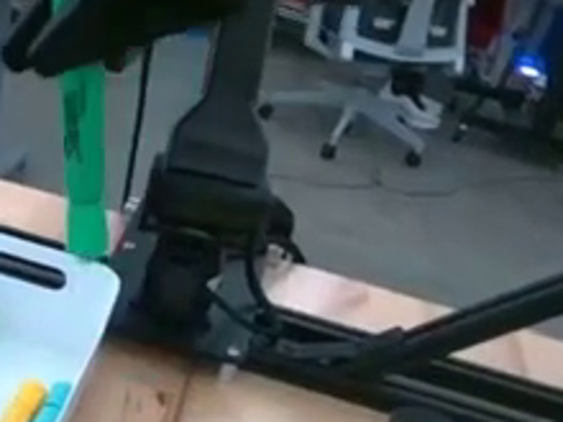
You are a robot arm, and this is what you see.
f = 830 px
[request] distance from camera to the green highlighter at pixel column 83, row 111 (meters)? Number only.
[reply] 0.301
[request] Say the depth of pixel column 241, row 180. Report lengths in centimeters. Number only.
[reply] 59.5
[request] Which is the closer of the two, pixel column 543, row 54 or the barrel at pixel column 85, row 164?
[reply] barrel at pixel column 85, row 164
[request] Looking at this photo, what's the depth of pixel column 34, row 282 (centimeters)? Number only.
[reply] 56.4
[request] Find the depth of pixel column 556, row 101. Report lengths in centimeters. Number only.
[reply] 394.0
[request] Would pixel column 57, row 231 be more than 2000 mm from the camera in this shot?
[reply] No.
